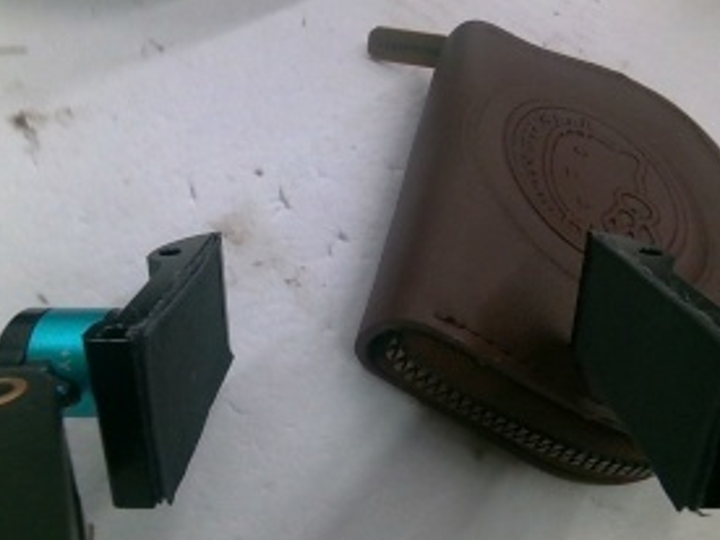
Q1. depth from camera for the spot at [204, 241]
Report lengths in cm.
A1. 9.0 centimetres.

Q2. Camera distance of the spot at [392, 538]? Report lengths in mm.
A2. 103 millimetres.

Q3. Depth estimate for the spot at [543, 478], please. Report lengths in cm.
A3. 11.9 centimetres.

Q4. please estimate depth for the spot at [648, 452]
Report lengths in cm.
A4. 7.7 centimetres.

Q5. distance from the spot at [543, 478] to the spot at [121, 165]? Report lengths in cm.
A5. 11.4 centimetres.

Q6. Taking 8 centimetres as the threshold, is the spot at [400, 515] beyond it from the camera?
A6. Yes.

